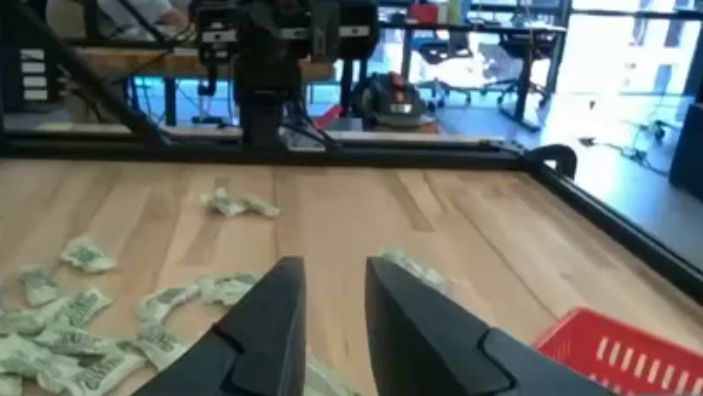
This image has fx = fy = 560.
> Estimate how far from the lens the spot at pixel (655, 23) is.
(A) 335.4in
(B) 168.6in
(B) 168.6in
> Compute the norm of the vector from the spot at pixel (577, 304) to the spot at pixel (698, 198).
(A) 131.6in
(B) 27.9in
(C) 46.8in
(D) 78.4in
(A) 131.6in
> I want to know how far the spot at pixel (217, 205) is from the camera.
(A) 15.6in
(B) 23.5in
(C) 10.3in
(B) 23.5in
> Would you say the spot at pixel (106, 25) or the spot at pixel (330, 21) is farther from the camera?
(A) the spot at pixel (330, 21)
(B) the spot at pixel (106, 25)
(B) the spot at pixel (106, 25)
